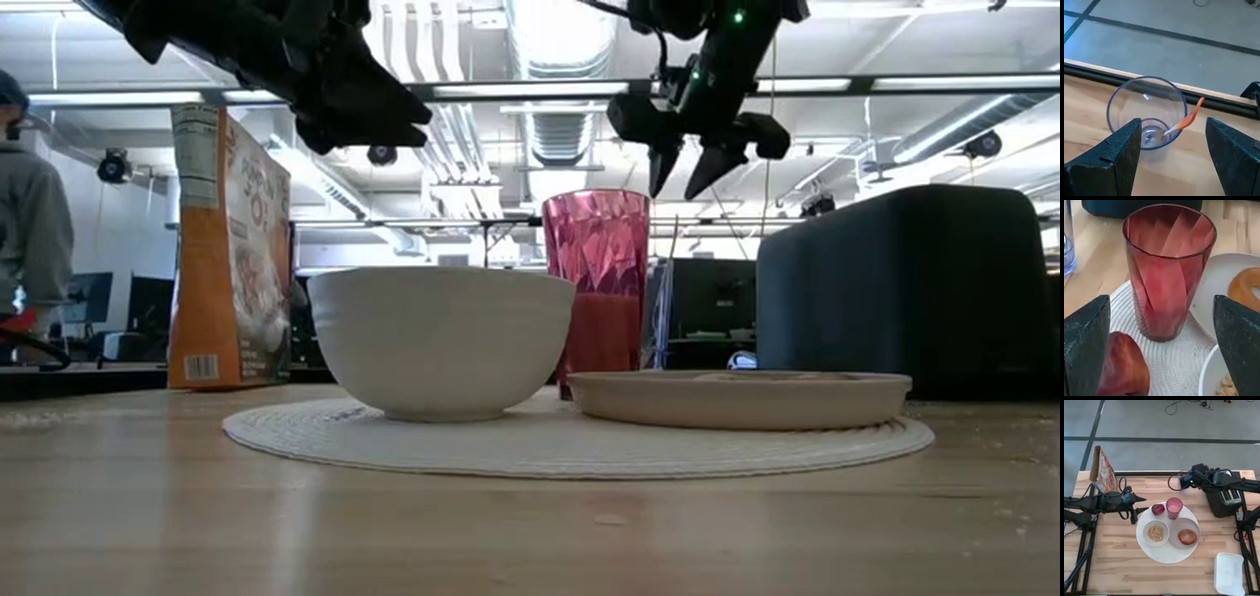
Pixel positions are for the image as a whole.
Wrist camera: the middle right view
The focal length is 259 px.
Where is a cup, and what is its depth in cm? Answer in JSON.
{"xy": [1167, 270], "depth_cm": 23.1}
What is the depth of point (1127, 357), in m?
0.256
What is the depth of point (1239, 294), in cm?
37.4
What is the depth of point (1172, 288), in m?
0.252
